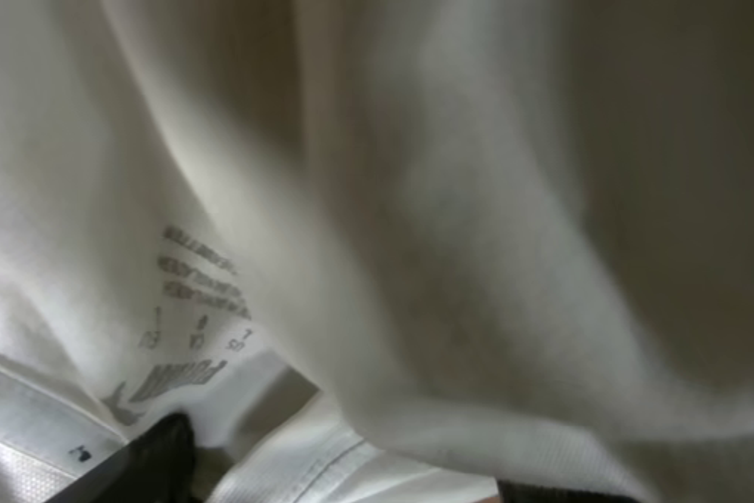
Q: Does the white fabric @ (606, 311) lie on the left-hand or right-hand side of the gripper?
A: Right
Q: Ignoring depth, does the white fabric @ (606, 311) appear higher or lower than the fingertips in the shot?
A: Higher
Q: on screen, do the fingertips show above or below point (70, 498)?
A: Above
